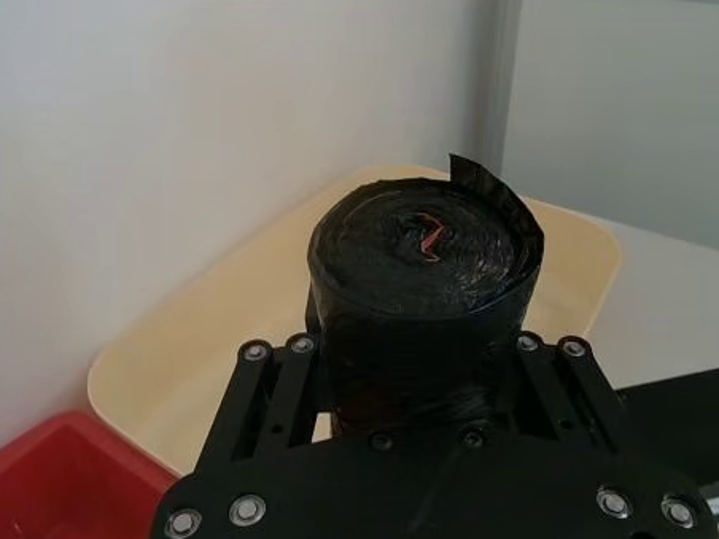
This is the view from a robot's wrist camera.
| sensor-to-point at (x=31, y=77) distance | 305 mm |
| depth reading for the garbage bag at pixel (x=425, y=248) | 149 mm |
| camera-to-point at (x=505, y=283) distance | 142 mm |
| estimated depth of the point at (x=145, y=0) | 347 mm |
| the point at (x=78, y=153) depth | 344 mm |
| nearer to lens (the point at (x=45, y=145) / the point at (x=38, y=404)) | The point at (x=45, y=145) |
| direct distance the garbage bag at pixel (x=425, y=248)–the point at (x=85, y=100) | 262 mm |
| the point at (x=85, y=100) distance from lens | 336 mm |
